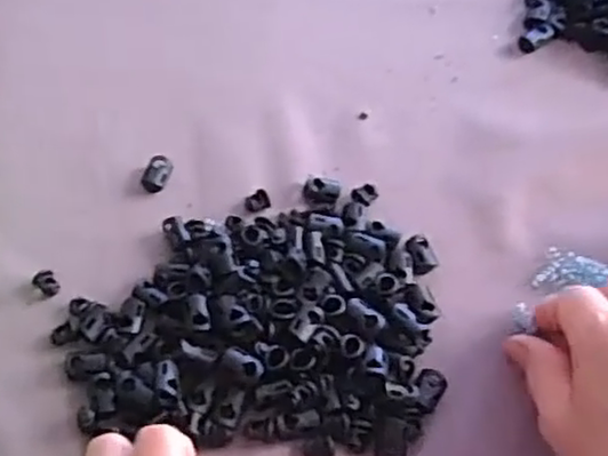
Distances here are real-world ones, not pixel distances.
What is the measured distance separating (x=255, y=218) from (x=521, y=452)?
170 mm

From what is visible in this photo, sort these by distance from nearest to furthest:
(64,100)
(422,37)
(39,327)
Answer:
(39,327), (64,100), (422,37)

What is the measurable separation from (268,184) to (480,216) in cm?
11.8

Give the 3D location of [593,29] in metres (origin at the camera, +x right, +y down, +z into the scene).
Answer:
(0.177, -0.125, 0.506)

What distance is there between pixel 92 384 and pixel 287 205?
14.7 centimetres

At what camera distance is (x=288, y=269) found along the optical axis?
0.379 m

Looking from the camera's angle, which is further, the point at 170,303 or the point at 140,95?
the point at 140,95

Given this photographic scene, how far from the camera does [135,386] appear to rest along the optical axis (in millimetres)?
343

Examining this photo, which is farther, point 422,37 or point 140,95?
point 422,37

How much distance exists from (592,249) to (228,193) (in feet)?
0.642

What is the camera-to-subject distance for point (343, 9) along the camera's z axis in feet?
1.686

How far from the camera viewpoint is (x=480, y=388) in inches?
15.15

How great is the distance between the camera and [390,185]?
1.442 feet

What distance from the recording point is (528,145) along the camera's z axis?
0.466 m

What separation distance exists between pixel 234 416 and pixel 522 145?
0.238 meters

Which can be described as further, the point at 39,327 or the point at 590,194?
the point at 590,194

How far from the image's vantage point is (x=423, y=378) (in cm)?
37.7

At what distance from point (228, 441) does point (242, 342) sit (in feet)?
0.152

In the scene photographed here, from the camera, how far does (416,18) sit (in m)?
0.519

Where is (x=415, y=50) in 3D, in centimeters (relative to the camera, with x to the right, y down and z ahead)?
(6.9, -11.4, 50.0)

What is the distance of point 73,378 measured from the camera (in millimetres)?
353

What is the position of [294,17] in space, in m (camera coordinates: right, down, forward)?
(-0.008, -0.141, 0.507)

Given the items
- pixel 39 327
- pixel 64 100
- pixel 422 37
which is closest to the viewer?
pixel 39 327
